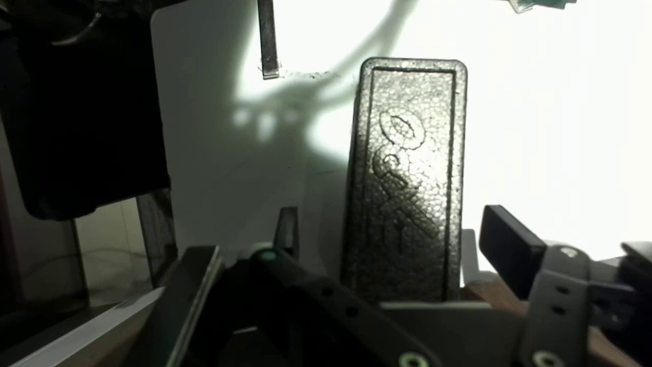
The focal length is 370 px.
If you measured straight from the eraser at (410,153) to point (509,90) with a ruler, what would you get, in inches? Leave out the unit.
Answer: 3
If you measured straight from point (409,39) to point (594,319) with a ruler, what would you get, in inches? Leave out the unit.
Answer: 6
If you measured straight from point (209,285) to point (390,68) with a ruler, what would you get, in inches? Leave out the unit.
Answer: 5
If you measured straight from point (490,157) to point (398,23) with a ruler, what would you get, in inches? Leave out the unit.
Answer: 4
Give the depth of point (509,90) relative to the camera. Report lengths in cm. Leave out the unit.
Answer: 20
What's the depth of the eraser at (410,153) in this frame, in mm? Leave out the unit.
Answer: 168
